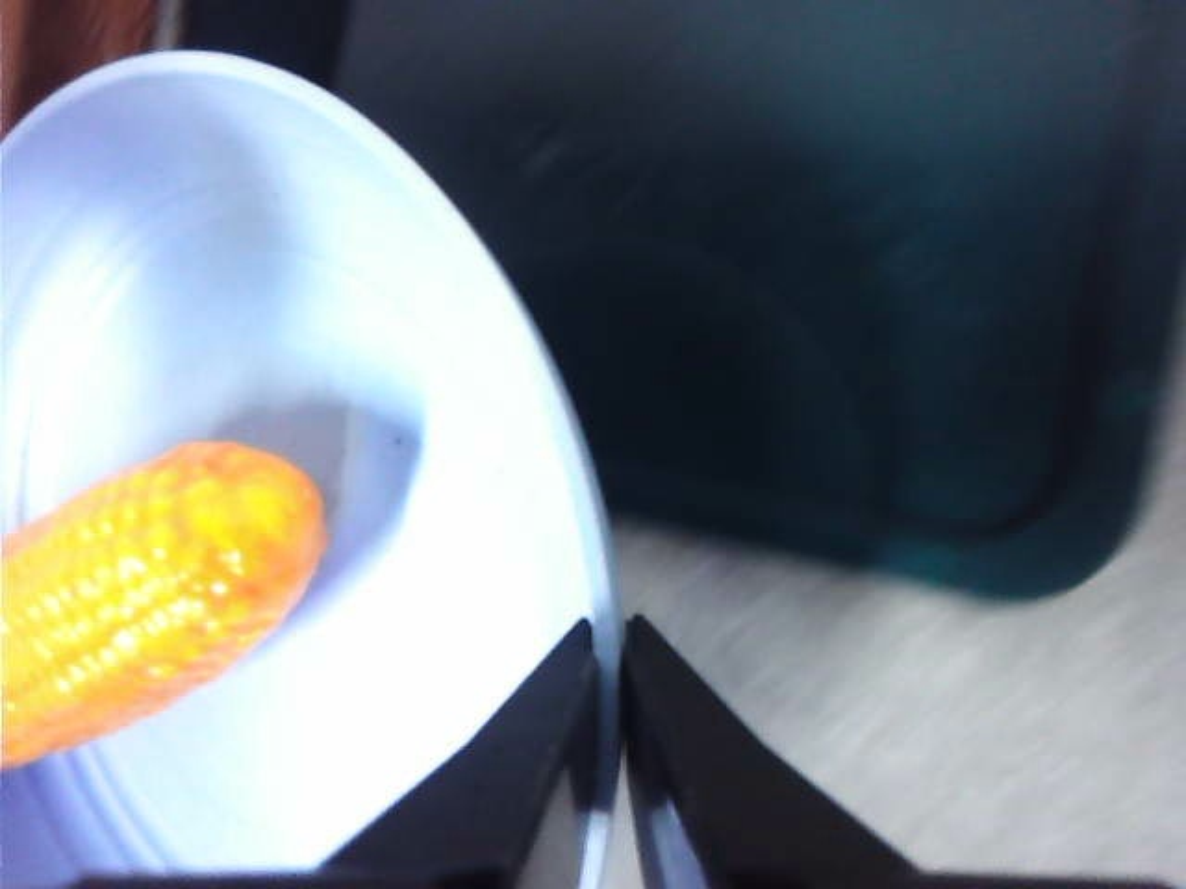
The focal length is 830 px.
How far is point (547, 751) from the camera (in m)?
0.082
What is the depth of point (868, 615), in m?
0.170
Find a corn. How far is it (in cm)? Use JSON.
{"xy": [149, 576], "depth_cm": 14.6}
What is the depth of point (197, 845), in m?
0.164
